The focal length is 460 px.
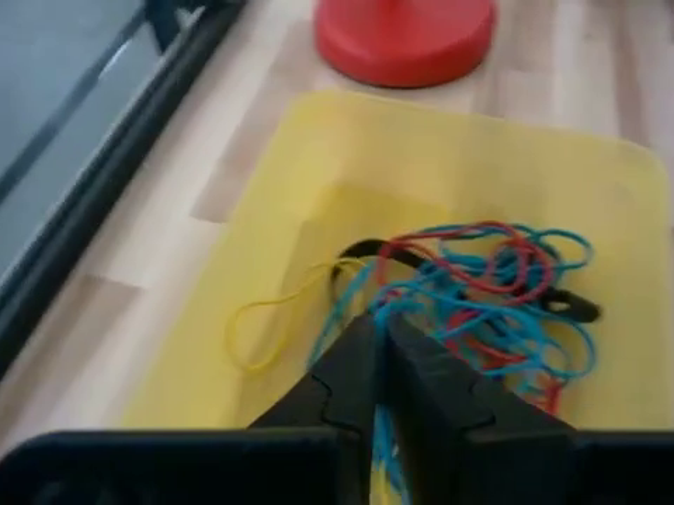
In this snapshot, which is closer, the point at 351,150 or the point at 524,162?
the point at 524,162

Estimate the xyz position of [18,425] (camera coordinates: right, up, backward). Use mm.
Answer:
(-160, -87, -226)

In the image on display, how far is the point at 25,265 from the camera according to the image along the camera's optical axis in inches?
10.18

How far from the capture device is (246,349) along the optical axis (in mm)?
241

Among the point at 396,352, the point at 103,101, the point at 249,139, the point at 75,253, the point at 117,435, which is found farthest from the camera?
the point at 103,101

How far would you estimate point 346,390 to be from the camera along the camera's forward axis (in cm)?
6.8

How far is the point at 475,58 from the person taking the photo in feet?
1.145

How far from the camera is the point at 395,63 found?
1.092 ft

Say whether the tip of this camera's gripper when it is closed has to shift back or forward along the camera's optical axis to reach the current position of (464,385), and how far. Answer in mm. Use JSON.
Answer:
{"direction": "back", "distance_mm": 39}

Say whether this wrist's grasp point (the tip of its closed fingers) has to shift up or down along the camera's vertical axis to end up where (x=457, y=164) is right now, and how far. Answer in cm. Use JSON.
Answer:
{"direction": "up", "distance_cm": 7.2}

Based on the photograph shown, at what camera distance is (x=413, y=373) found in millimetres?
76

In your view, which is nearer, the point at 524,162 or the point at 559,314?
the point at 559,314

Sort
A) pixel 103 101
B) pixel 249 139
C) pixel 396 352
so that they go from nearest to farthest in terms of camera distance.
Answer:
pixel 396 352 < pixel 249 139 < pixel 103 101

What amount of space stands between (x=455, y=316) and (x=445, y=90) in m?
0.200

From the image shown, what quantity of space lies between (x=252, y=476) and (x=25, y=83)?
2.328m

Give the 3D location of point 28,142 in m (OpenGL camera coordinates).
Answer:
(-1.139, 0.408, -1.670)

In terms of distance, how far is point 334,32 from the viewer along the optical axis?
0.351 meters

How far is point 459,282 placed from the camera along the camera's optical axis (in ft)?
0.762

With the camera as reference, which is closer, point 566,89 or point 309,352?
point 309,352

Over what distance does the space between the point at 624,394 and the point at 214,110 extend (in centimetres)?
32.0

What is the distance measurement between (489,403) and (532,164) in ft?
0.712

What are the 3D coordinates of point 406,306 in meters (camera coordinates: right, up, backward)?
(0.035, -0.027, -0.226)

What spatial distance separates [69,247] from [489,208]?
0.256 meters

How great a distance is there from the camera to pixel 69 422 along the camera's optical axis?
0.740 feet

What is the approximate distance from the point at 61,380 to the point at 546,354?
0.253 meters

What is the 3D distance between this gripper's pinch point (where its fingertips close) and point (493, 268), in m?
0.142

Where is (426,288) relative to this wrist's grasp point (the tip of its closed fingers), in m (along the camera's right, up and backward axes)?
(0.034, 0.002, -0.119)
